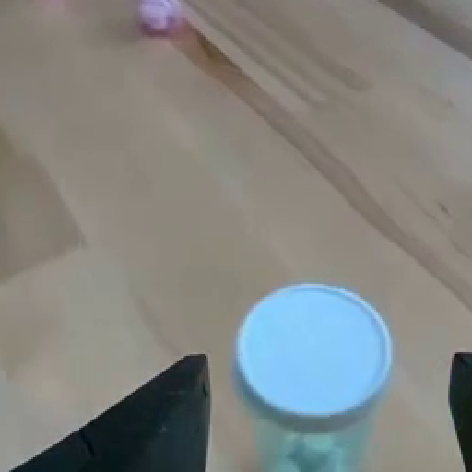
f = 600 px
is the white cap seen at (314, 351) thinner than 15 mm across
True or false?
false

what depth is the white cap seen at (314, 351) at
Estimated at 100 mm.

